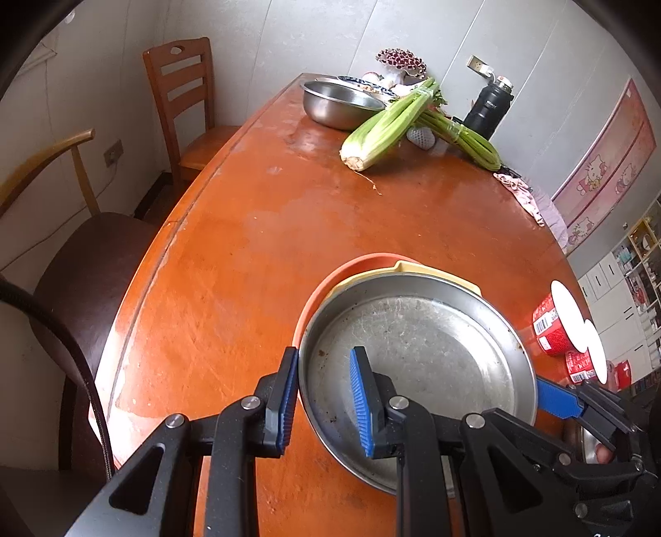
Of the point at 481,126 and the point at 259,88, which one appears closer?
the point at 481,126

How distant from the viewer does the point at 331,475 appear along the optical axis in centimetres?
12.6

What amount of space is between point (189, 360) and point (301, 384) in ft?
0.28

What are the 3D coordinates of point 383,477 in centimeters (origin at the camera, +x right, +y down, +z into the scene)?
(2.6, 8.8, 9.2)

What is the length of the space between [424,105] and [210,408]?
1.734 ft

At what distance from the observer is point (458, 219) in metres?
0.33

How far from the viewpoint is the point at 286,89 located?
0.49 metres

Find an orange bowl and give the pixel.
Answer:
(331,281)

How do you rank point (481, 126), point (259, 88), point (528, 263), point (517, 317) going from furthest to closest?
point (259, 88), point (481, 126), point (528, 263), point (517, 317)

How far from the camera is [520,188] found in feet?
1.67

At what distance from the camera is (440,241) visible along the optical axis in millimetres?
281

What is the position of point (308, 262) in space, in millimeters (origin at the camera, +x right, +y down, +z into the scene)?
(-16, -22, 210)

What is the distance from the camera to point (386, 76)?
0.71 m

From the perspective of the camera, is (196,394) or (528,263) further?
(528,263)

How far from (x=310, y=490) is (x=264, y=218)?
0.22 m

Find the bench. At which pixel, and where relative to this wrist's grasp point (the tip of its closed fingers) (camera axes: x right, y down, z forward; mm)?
(248, 256), offset (-64, -60, 67)

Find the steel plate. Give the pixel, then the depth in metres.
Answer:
(417, 355), 0.141 metres

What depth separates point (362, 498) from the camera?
0.12 metres

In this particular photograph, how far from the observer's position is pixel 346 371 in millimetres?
131

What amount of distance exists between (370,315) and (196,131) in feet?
4.09
